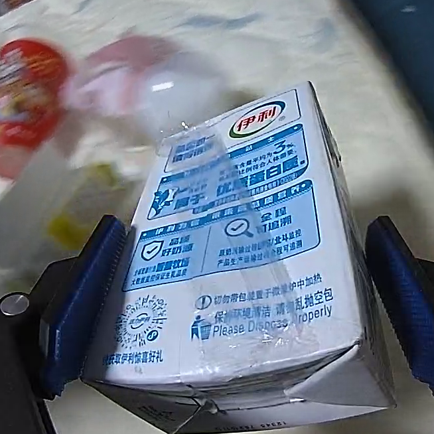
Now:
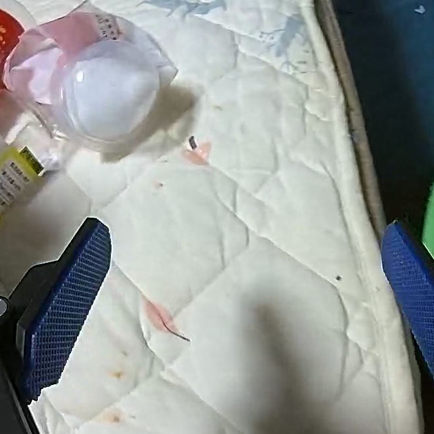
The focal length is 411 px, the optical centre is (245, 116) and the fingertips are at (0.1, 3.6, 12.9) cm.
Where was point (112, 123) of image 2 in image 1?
[193, 125]
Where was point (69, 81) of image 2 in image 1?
[145, 93]
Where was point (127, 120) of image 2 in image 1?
[207, 120]
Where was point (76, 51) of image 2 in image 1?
[143, 67]
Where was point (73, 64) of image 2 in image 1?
[146, 78]
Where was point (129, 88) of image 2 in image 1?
[204, 93]
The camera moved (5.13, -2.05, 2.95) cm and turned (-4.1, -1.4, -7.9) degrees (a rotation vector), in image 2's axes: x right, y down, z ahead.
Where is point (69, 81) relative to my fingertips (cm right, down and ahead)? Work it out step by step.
Same point in image 1: (145, 93)
Lens distortion: too large to triangulate
Depth by eye ≈ 22.4 cm
Right of the camera ≈ -10.3 cm
Down from the camera ≈ -2.0 cm
From the fingertips = (right, down, depth) - fingertips = (-10.3, -2.0, 22.4) - (0.1, 3.6, 12.9) = (-10.4, -5.6, 9.5) cm
Would the fingertips close on that exact spot? no
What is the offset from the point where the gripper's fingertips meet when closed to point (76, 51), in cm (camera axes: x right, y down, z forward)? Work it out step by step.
Same point in image 1: (143, 67)
Lens distortion: too large to triangulate
Depth by eye ≈ 24.5 cm
Right of the camera ≈ -10.8 cm
Down from the camera ≈ -4.1 cm
From the fingertips = (right, down, depth) - fingertips = (-10.8, -4.1, 24.5) - (0.1, 3.6, 12.9) = (-10.9, -7.7, 11.6) cm
Would the fingertips close on that exact spot? no
